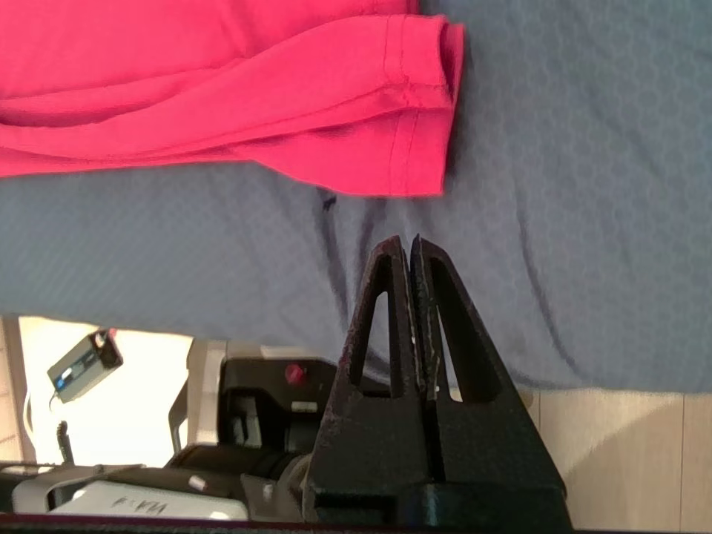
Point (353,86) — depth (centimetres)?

19.0 centimetres

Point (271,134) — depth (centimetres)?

21.8 centimetres

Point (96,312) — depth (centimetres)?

37.3 centimetres

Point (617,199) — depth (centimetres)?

18.4 centimetres

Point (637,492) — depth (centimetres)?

72.5 centimetres

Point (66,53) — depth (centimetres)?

29.7 centimetres

